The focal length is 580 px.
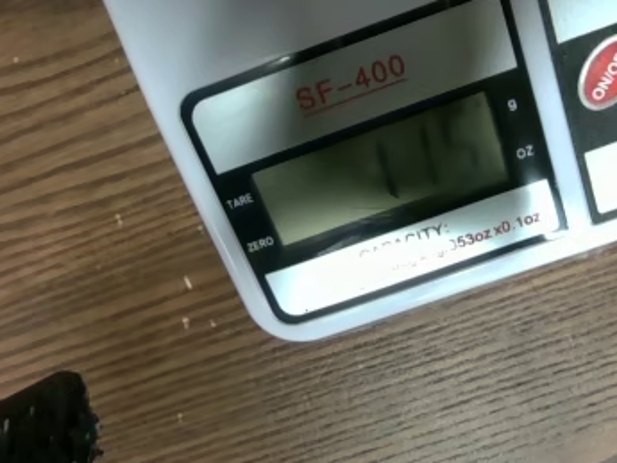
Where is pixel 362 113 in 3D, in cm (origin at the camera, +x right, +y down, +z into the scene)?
(1.1, -2.4, 11.6)

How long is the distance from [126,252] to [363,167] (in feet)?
0.22

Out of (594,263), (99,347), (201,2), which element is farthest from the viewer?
(99,347)

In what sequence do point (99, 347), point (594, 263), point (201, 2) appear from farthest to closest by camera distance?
point (99, 347)
point (594, 263)
point (201, 2)

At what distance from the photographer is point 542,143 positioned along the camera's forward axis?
0.378 feet

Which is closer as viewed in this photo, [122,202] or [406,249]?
[406,249]

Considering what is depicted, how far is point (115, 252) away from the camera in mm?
152

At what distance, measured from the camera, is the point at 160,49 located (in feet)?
0.38

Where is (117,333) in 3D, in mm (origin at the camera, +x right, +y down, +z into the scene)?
(-48, 26, 157)

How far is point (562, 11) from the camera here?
10.5 centimetres

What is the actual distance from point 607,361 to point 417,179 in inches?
2.96

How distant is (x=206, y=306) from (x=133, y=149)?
0.04 m

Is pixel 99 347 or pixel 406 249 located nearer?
pixel 406 249

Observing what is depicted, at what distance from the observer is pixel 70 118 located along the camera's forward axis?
144 millimetres

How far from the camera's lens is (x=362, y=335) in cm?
15.1

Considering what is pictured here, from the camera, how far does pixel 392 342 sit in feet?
0.49

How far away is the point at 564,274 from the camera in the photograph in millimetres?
140

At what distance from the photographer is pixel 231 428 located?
162 millimetres

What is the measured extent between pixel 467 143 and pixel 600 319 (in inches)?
2.51

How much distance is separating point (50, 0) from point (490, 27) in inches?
3.89

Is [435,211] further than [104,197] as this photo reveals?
No

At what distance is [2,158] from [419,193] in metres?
0.10

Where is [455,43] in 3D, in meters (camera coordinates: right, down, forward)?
(0.029, -0.037, 0.109)
